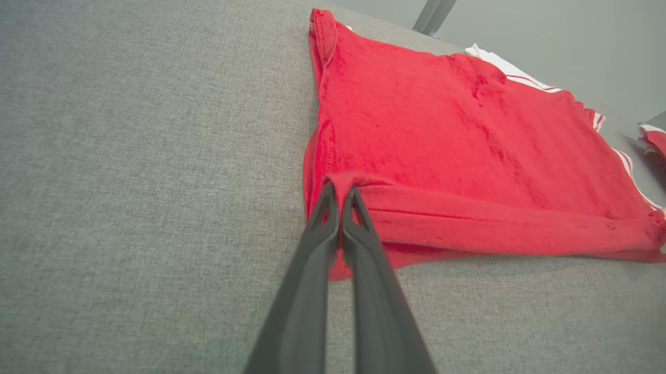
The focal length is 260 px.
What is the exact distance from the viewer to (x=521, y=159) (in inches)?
9.56

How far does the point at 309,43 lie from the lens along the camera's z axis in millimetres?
248

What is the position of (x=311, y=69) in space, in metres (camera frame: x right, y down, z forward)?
(-0.018, -0.098, 0.228)

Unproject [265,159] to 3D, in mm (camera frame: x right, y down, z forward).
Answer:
(-44, -13, 170)

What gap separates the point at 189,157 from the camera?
0.157m

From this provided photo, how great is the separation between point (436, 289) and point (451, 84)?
220 millimetres

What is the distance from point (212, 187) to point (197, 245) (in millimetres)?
35

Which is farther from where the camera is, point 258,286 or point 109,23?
point 109,23

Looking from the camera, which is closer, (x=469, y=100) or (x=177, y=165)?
(x=177, y=165)

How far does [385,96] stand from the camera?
0.780ft

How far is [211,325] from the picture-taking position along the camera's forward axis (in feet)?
0.406

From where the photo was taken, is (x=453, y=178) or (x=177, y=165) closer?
(x=177, y=165)

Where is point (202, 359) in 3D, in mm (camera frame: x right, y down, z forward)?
(-62, 86, 117)

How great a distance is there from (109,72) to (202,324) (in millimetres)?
181

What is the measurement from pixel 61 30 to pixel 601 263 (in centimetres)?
48.9

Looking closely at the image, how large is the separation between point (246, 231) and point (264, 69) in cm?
13.8

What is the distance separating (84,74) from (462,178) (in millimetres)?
293

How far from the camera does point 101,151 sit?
0.144 meters

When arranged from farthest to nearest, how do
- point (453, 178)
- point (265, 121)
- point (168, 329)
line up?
point (453, 178)
point (265, 121)
point (168, 329)

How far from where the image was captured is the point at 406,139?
217mm

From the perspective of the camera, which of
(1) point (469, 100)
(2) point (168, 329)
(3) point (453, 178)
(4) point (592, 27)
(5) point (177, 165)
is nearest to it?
(2) point (168, 329)

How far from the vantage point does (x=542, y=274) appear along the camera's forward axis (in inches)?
7.48

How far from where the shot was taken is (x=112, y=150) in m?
0.147
